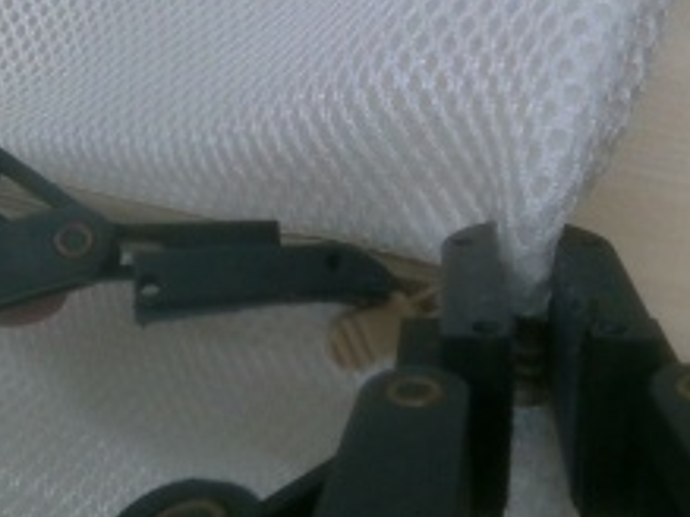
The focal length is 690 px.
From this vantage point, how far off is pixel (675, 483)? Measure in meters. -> ~0.060 m
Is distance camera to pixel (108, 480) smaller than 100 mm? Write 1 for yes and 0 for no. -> 0
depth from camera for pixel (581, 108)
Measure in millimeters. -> ~93 mm
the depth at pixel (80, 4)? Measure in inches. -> ~7.4 in
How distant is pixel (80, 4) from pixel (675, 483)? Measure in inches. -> ~7.2 in
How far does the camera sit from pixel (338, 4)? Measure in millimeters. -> ~149 mm
